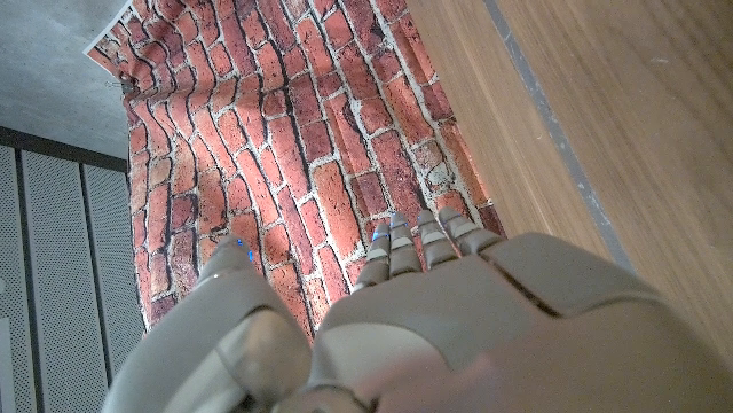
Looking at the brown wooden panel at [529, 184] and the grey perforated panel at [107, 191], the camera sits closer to the brown wooden panel.
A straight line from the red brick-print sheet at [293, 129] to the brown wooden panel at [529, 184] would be 45.7 centimetres long.
